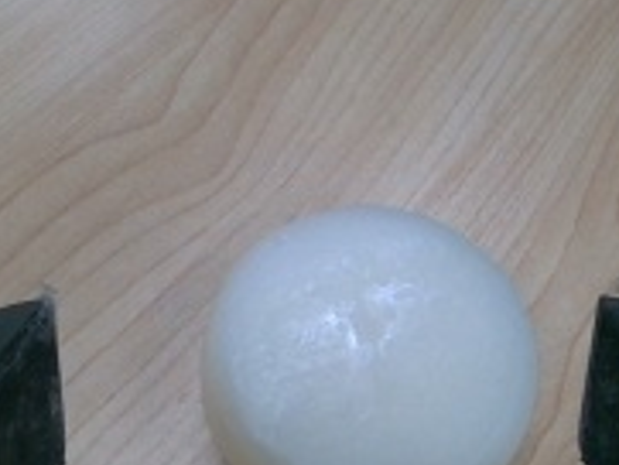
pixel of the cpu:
cpu not visible
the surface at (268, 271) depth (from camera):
14.6 centimetres
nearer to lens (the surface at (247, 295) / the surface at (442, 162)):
the surface at (247, 295)
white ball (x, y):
(371, 370)
